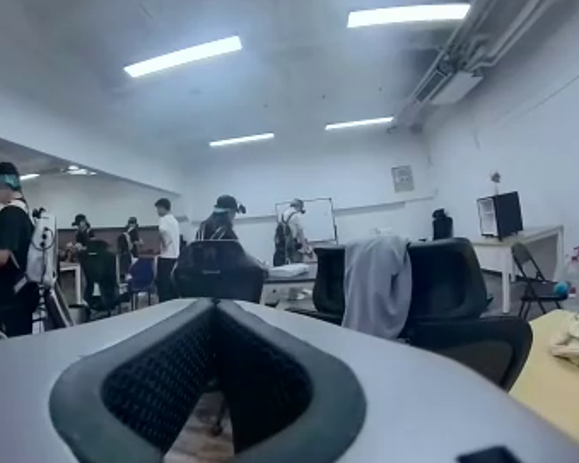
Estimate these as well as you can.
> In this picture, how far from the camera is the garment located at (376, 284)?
41 cm.
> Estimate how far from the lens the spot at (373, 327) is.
41 cm.
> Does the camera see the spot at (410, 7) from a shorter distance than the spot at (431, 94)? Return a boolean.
True
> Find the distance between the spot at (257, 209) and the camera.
534 cm.
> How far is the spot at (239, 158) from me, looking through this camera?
530 cm.
